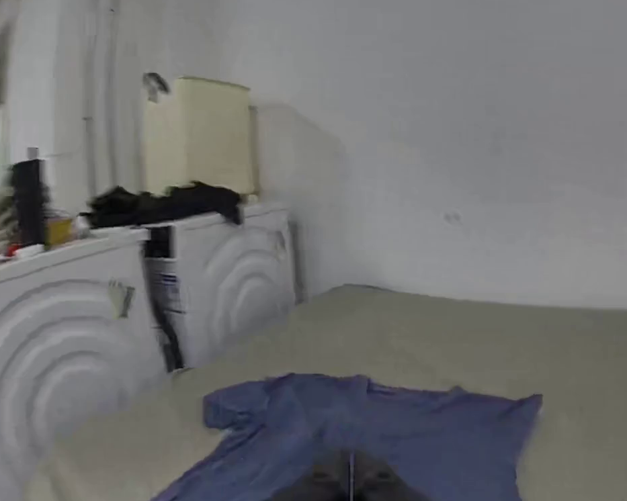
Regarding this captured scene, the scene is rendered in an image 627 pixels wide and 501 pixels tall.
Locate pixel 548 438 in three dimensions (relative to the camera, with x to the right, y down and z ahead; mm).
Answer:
(356, 284, 457)

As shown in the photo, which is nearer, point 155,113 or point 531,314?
point 531,314

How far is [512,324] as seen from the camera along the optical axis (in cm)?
93.6

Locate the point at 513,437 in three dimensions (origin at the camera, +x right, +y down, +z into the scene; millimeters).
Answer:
(302, 281, 475)

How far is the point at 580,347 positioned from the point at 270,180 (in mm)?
1303

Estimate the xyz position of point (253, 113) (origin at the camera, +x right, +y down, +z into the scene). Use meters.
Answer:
(-0.270, -0.599, 1.602)

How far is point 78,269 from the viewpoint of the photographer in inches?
28.53

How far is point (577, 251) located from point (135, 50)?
7.064 feet

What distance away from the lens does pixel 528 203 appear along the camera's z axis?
1.10m

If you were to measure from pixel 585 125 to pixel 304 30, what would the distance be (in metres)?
1.12

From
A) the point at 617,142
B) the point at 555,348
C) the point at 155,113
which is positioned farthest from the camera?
the point at 155,113

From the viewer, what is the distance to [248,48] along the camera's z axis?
1.57 metres

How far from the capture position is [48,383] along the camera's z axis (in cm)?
63.7

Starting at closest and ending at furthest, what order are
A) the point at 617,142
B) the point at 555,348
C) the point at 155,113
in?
the point at 555,348 < the point at 617,142 < the point at 155,113

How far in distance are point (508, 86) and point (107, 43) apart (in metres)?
1.78

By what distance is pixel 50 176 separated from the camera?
4.619 feet

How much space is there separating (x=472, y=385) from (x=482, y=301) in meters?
0.59

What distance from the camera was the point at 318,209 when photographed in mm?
1516

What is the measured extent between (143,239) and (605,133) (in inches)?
53.58

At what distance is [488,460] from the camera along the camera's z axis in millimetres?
440

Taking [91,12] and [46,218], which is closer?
[46,218]

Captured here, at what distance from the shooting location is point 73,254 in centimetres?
71.5
